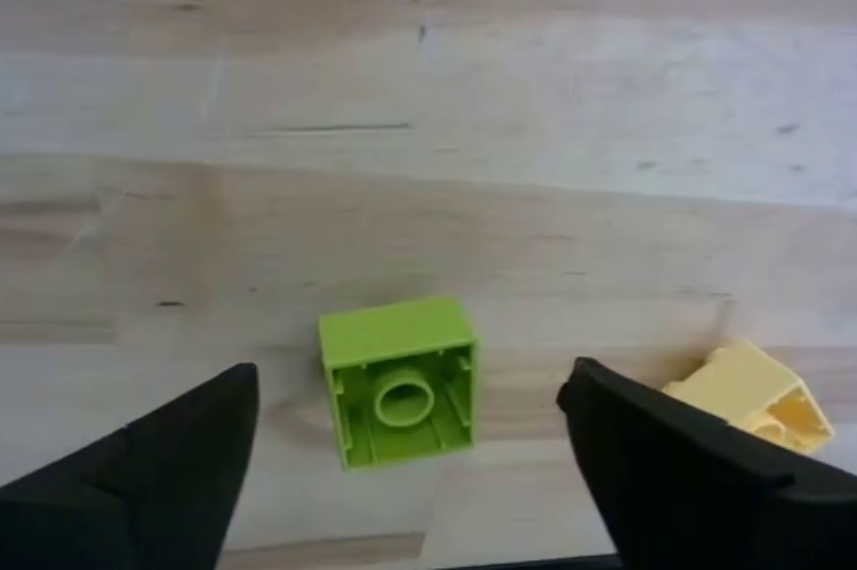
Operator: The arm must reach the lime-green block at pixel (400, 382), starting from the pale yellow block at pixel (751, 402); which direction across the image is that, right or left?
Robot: Left
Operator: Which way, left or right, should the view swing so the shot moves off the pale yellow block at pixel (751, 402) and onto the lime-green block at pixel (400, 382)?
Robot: Left
